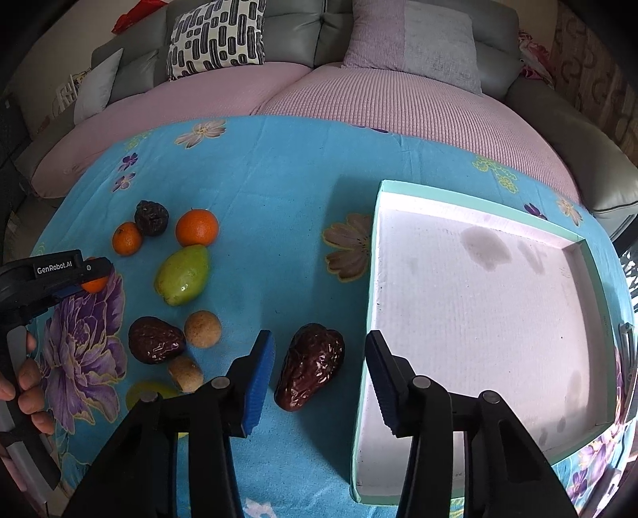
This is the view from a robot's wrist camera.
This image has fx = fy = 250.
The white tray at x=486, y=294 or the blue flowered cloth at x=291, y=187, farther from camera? blue flowered cloth
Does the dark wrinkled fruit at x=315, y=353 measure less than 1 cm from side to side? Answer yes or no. no
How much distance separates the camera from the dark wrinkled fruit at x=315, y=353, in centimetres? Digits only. 12.9
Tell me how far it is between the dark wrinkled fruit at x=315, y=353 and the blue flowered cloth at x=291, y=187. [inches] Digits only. 6.6
